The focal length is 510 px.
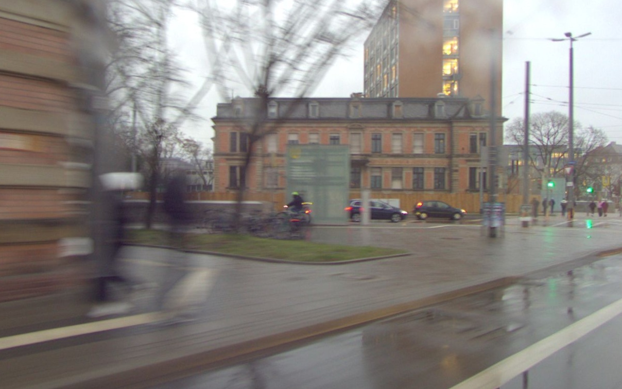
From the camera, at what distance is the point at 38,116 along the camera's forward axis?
6090 millimetres

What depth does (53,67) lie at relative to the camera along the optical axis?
6199 mm

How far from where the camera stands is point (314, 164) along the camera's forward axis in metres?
27.3

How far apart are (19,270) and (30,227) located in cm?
52

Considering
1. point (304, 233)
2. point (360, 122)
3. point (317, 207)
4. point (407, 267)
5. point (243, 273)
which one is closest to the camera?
point (243, 273)

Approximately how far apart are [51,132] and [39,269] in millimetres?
1706

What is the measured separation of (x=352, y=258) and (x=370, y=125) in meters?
54.8

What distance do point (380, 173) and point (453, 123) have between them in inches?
417

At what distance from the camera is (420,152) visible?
6567 centimetres

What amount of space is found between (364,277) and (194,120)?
1245 centimetres

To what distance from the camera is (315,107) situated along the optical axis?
71099 mm

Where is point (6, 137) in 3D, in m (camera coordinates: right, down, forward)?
(-3.74, -0.67, 5.85)

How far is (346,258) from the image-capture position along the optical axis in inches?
462

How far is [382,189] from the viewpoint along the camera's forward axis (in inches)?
2571

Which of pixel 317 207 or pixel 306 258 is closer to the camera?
pixel 306 258

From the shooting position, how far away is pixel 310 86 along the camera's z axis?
52.6 feet

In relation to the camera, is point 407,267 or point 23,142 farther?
point 407,267

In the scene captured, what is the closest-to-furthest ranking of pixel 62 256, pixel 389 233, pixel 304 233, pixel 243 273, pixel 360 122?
pixel 62 256 < pixel 243 273 < pixel 304 233 < pixel 389 233 < pixel 360 122

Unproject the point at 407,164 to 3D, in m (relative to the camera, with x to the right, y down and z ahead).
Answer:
(11.66, -3.64, 65.50)

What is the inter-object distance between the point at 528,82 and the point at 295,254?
22.9m

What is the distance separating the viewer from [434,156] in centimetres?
6626

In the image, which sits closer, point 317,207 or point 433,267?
point 433,267

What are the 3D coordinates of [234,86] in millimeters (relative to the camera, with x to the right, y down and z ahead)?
(-2490, -3357, 16296)
